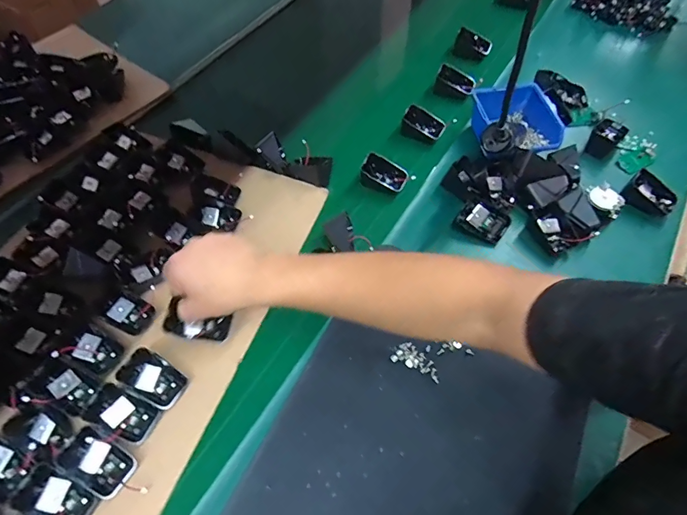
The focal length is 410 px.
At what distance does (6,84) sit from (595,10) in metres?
1.122

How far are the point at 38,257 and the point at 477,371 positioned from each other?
58.3 centimetres

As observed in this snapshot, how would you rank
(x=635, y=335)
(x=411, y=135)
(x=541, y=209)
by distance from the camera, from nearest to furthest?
(x=635, y=335)
(x=541, y=209)
(x=411, y=135)

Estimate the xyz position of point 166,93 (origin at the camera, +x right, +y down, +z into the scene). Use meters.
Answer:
(-0.321, -0.297, 0.739)

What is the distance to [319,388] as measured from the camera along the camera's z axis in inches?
18.11

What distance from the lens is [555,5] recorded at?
2.951 ft

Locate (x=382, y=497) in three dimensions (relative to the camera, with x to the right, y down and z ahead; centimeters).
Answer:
(3.9, 24.1, 40.8)

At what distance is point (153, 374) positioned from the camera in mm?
468

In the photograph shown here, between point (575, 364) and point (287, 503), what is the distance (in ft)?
1.009

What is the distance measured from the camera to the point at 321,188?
2.023 feet

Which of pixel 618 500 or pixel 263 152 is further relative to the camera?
pixel 263 152

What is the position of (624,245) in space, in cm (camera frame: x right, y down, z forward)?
(38.9, -1.7, 56.5)

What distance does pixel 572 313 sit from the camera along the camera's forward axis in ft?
0.873

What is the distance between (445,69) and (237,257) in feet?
1.827

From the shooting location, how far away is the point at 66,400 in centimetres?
45.4

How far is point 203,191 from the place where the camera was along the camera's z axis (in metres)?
0.592

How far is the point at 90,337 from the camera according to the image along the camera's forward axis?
1.594 feet

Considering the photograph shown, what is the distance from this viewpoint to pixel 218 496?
1.340ft

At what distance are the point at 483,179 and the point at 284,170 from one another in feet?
0.970

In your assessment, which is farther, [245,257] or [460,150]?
[460,150]

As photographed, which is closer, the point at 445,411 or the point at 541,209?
the point at 445,411

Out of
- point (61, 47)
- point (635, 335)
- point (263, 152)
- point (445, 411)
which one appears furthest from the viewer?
point (61, 47)

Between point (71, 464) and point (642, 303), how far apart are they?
51.4cm
